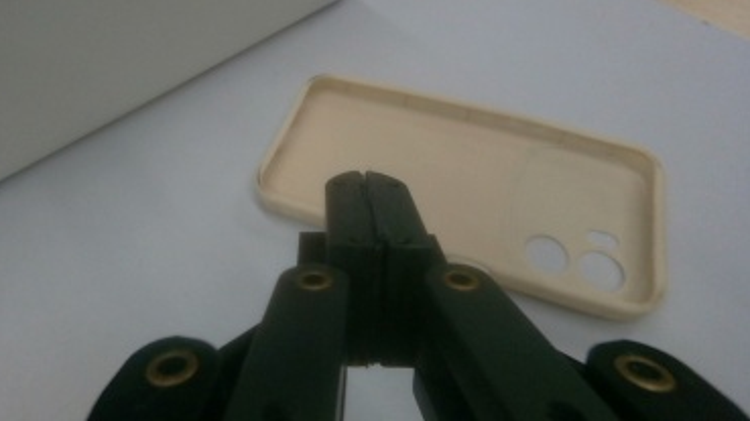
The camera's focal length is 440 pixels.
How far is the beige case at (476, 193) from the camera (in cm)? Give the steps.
Real size ≈ 16.4 cm
Opposite edges: (276, 138), (662, 244)
Size in the image = √((662 - 276)² + (244 - 138)²) = 400 px
Distance = focal length × real size / size in the image = 440 × 16.4 / 400 = 18.0 cm
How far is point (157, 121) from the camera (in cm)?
22.6
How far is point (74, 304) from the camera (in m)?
0.178
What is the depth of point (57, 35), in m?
0.177
